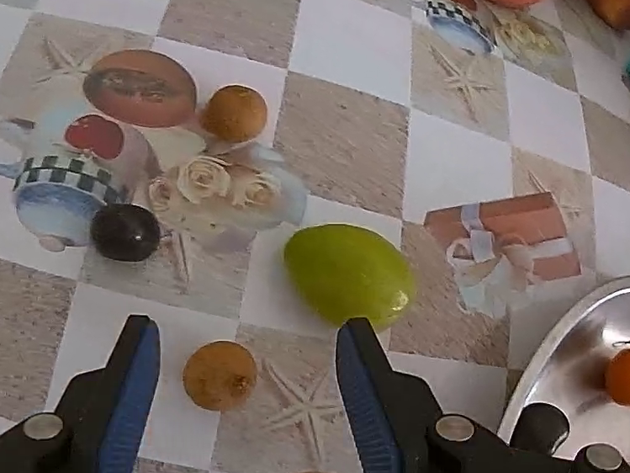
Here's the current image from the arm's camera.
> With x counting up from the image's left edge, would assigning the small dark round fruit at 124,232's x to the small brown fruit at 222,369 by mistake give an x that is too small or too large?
too small
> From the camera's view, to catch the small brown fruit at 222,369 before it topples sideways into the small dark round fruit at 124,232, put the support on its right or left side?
left
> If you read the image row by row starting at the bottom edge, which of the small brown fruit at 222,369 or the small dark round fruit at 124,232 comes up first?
the small brown fruit
